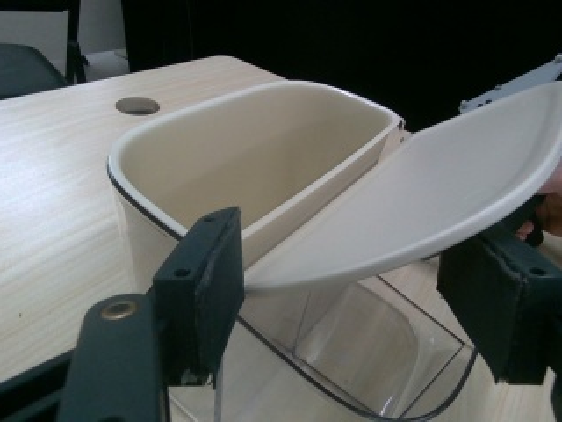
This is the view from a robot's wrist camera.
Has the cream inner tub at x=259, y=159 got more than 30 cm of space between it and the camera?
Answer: No
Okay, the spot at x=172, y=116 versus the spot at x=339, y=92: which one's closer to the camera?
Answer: The spot at x=172, y=116
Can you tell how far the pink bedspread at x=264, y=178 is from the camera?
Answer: I can't see the pink bedspread here.
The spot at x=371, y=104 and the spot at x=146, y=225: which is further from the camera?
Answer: The spot at x=371, y=104
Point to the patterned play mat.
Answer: I can't answer that: there isn't a patterned play mat in the photo.
